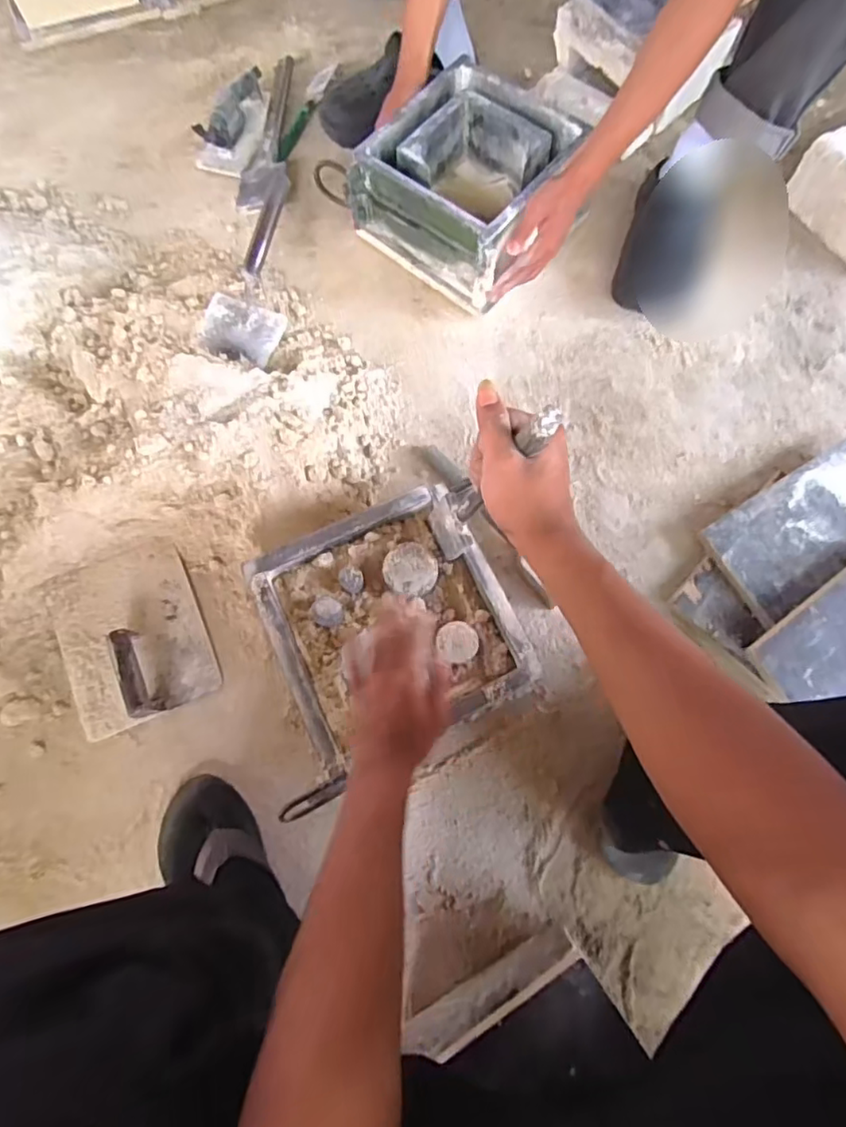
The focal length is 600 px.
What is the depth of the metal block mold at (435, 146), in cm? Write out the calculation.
Edge pixels: (508, 82), (404, 268)
Real size ~ 29.4 cm
Size in pixels = sqrt((508 - 404)**2 + (268 - 82)**2) = 213 px
Distance = focal length * real size / size in pixels = 600 * 29.4 / 213 = 82.8 cm
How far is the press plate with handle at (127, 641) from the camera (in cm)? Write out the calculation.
Edge pixels: (102, 560), (157, 716)
Real size ~ 19.7 cm
Size in pixels = sqrt((157 - 102)**2 + (716 - 560)**2) = 165 px
Distance = focal length * real size / size in pixels = 600 * 19.7 / 165 = 71.6 cm
